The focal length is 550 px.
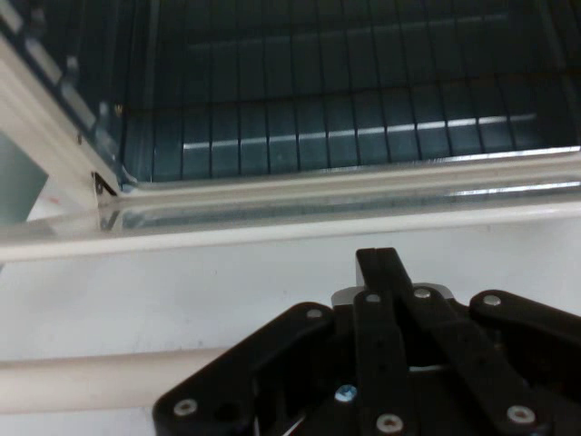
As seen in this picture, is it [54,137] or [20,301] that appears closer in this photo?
[54,137]

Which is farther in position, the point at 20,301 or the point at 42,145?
the point at 20,301

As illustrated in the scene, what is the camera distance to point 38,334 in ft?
1.407

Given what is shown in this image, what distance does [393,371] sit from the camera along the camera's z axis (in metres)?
0.111

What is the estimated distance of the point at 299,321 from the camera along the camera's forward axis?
5.41 inches

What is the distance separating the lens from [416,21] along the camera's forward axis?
19.21 inches

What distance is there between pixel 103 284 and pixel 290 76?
0.235 meters

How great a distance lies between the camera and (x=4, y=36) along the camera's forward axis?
281 millimetres

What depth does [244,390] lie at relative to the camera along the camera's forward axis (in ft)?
0.367

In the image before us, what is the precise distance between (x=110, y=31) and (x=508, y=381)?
398 millimetres

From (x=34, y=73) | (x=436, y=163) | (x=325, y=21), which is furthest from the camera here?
(x=325, y=21)

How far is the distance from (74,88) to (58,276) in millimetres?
169

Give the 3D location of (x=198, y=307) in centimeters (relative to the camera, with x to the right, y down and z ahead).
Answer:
(-7.2, 7.0, 42.5)

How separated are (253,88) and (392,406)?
0.408m

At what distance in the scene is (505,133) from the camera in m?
0.439

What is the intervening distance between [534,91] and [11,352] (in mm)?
461

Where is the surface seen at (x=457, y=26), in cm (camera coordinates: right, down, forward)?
(14.4, -16.6, 48.2)

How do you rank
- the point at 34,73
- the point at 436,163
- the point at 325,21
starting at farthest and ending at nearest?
the point at 325,21, the point at 436,163, the point at 34,73

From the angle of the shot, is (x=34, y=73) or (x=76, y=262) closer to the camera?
(x=34, y=73)

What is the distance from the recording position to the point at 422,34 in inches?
18.97

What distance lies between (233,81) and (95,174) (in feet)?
0.512

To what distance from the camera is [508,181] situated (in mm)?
416

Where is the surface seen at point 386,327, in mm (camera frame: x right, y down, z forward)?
(22, 25, 127)
